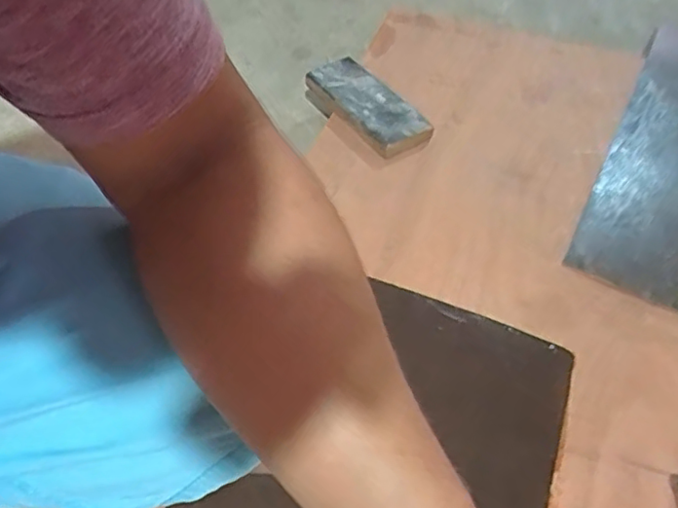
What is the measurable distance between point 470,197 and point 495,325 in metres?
0.20

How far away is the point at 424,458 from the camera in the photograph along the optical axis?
232 millimetres

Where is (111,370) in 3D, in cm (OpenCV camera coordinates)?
(-11.4, 5.8, 29.4)

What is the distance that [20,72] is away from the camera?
0.23 m

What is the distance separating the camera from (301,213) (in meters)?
0.27

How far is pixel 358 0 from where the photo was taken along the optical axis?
46.46 inches

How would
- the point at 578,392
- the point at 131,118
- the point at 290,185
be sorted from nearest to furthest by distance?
the point at 131,118 < the point at 290,185 < the point at 578,392

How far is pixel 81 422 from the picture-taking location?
0.982 ft

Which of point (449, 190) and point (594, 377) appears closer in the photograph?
point (594, 377)

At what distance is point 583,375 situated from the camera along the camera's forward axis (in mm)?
641

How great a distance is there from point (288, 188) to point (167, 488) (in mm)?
178

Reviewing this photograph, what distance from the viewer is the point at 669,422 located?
1.976 feet

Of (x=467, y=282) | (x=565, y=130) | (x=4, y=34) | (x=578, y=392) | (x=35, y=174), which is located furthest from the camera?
(x=565, y=130)

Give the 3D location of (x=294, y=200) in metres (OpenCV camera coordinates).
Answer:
(-0.020, -0.024, 0.265)

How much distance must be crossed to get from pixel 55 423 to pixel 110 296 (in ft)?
0.24

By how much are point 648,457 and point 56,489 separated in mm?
516

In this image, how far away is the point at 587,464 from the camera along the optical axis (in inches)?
22.67

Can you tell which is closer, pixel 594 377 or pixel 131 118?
pixel 131 118

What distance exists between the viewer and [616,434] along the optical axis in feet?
1.95

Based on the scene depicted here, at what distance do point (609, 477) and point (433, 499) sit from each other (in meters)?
0.42

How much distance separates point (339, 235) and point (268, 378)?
73 mm

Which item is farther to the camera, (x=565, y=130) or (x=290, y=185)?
(x=565, y=130)

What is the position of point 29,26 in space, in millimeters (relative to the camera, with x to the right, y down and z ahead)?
(-114, -84, 215)
